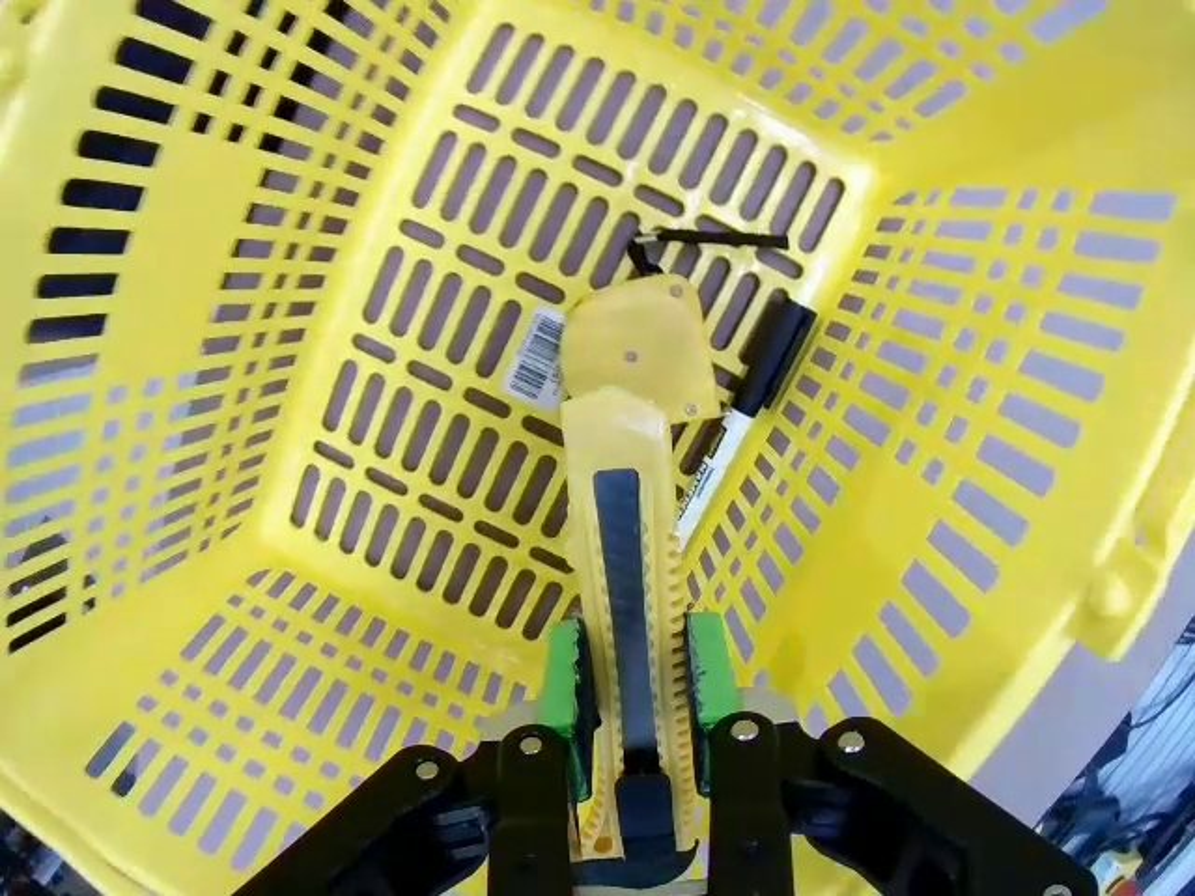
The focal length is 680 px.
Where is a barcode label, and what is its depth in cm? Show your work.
Location: (538, 357)
Edge pixels: (528, 400), (561, 317)
Span in the image = √((561 − 528)² + (400 − 317)²) = 89 px
Real span ≈ 3.7 cm
Depth = focal length × real span / span in the image = 680 × 3.7 / 89 = 28.3 cm
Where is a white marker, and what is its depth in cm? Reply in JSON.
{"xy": [747, 400], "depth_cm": 26.9}
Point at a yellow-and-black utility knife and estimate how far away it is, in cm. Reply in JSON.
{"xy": [633, 506], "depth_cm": 13.1}
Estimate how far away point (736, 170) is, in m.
0.26
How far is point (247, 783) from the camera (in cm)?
19.7
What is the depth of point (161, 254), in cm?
15.9
